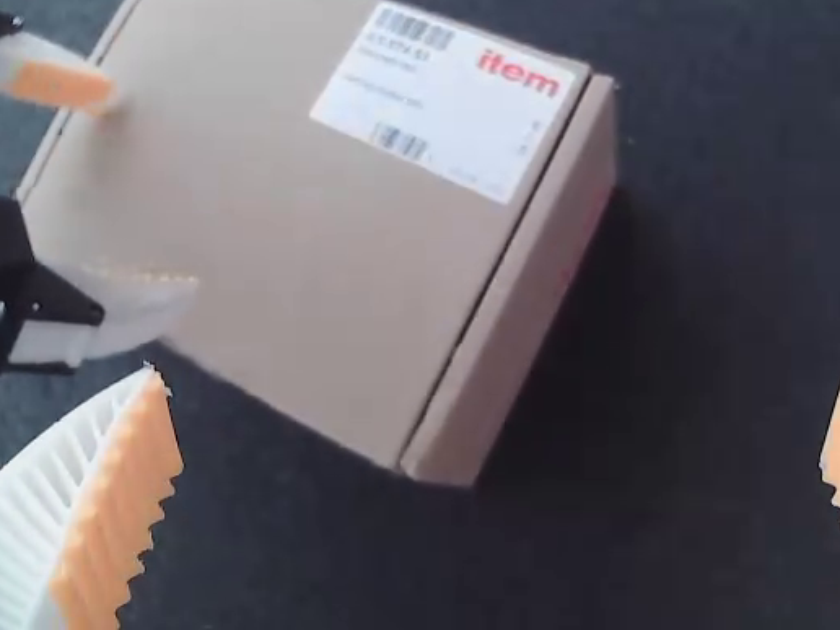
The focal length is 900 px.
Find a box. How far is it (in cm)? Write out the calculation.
Pixel: (375, 175)
Edge pixels: (224, 378), (409, 8)
Size in pixels = √((409 − 224)² + (378 − 8)²) = 414 px
Real size ≈ 12.3 cm
Depth = focal length × real size / size in pixels = 900 × 12.3 / 414 = 26.7 cm
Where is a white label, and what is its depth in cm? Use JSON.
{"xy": [437, 93], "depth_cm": 25.5}
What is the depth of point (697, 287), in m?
0.324
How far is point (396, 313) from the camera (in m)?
0.238
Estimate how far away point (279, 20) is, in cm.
27.2
